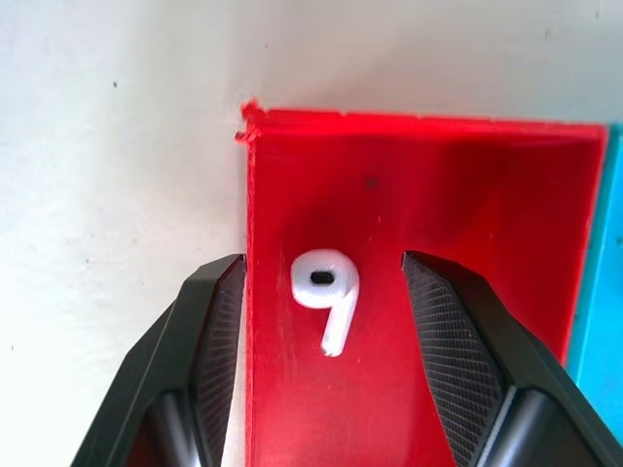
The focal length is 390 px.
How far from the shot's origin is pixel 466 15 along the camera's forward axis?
11.0 centimetres

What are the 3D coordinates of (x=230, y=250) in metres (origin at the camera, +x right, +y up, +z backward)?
(-0.024, -0.006, -0.122)

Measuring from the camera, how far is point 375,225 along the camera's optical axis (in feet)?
0.379

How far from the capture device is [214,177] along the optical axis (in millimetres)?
116

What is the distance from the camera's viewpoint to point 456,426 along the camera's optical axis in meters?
0.072

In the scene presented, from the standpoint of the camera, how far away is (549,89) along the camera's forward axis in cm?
11.5

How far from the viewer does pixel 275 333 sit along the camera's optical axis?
125mm

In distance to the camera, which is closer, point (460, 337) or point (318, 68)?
point (460, 337)

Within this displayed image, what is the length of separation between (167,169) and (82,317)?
0.059m

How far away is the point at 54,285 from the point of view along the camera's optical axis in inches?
4.93

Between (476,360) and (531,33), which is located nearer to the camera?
(476,360)

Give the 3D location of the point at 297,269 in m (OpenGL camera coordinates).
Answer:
(-0.002, -0.011, -0.113)

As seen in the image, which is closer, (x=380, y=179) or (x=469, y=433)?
(x=469, y=433)

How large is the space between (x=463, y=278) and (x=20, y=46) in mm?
132

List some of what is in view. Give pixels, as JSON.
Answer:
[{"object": "red tray floor", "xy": [438, 196]}]

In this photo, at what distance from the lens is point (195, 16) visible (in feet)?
0.355

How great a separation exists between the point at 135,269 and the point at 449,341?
97 mm

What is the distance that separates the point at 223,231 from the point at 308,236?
0.087 feet
